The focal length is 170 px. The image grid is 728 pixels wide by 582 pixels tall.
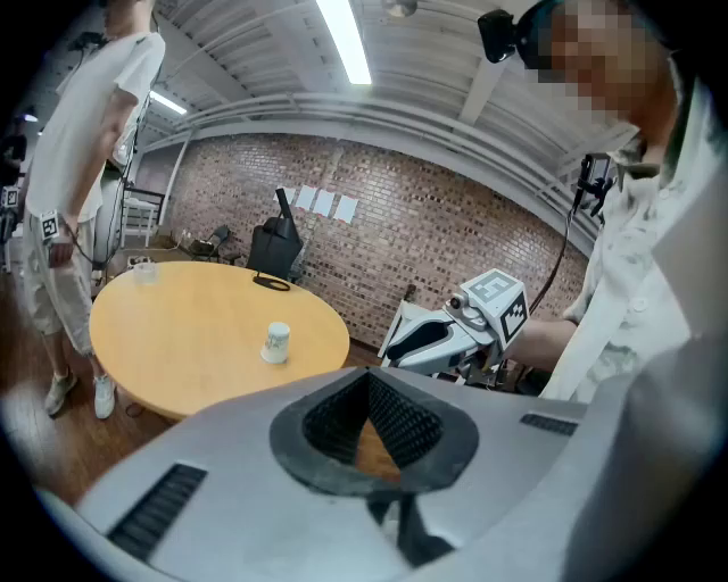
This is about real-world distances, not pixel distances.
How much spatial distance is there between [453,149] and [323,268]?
6.863ft

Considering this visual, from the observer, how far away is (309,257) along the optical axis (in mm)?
1993

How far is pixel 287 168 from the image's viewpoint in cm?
186.7

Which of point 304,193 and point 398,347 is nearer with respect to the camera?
point 398,347

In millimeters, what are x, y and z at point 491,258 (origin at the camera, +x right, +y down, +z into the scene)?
(1443, -336, 1682)

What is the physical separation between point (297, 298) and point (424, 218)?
1.562 metres

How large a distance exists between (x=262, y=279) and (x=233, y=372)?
659 millimetres

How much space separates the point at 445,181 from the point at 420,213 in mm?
491

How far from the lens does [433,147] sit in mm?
1569

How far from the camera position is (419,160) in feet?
5.409

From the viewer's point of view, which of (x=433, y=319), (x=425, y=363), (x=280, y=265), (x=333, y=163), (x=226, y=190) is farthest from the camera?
(x=226, y=190)

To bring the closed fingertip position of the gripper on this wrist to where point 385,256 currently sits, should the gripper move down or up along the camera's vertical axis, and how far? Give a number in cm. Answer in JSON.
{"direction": "up", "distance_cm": 40.6}

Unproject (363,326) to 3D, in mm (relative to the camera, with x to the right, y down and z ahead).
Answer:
(-19, 466, 2028)

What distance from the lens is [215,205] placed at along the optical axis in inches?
82.55

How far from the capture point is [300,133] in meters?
1.749

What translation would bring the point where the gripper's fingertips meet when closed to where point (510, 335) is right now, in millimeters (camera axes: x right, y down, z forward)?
(170, 6, 61)

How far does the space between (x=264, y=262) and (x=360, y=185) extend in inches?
52.12

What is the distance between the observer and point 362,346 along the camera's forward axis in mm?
2037

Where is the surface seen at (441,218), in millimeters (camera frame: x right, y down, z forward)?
(840, -759, 1713)

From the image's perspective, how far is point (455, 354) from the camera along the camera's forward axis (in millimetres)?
177

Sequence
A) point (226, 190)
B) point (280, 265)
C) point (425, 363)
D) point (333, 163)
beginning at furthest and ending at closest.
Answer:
point (226, 190)
point (333, 163)
point (280, 265)
point (425, 363)

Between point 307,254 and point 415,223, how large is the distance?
1.297 meters

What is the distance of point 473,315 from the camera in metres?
0.199

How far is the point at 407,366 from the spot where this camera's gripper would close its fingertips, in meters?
0.084

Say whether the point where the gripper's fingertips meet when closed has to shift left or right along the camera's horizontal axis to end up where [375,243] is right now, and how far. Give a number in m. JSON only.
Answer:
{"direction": "right", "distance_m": 0.114}

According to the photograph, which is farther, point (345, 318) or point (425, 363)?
point (345, 318)

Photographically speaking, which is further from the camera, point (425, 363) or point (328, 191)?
point (328, 191)
